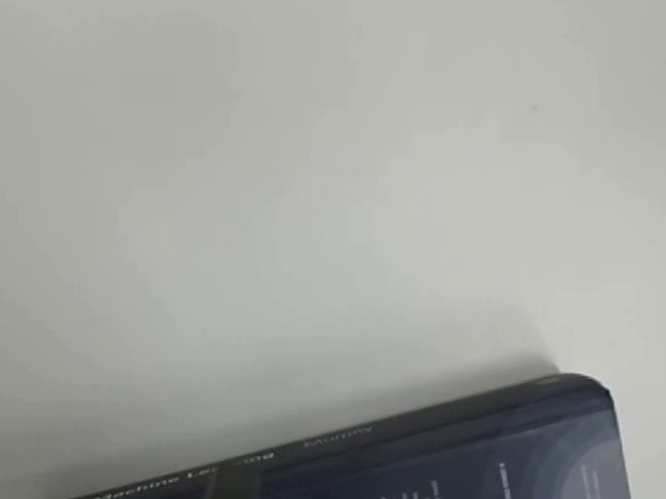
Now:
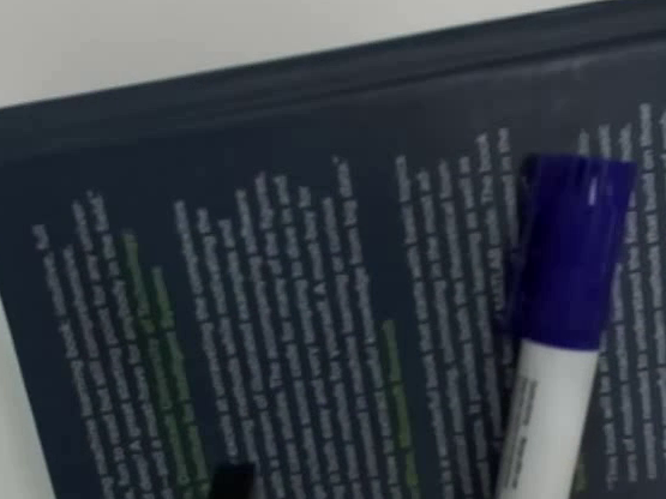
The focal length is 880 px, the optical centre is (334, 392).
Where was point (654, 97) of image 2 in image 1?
[387, 493]
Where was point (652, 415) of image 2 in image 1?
out of view
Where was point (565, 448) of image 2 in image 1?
out of view
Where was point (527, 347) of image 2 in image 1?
out of view
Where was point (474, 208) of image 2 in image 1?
out of view
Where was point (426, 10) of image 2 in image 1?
[271, 424]
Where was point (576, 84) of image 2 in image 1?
[347, 490]
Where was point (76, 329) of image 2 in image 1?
out of view
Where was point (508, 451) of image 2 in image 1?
out of view
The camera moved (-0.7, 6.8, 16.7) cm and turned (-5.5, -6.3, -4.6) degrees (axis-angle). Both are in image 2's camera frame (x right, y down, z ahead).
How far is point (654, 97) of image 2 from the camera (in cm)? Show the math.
Match in image 1: (387, 493)
Lens distortion: small
Without the rotation = (387, 493) rotated by (5.5, 6.3, 4.6) degrees = (479, 417)
Disparity in y = 417 - 97 = 320 px
Pixels from centre = 417 - 392 = 25 px
Depth = (focal length * move down - pixels from centre * move ahead) / disparity = (880 * 6.8 - 25 * 16.7) / 320 = (5984 - 417.5) / 320 = 5566.5 / 320 = 17.4 cm
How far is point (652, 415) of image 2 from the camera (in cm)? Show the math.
Match in image 1: out of view, so can't triangulate
Estimated depth ~ 19.2 cm
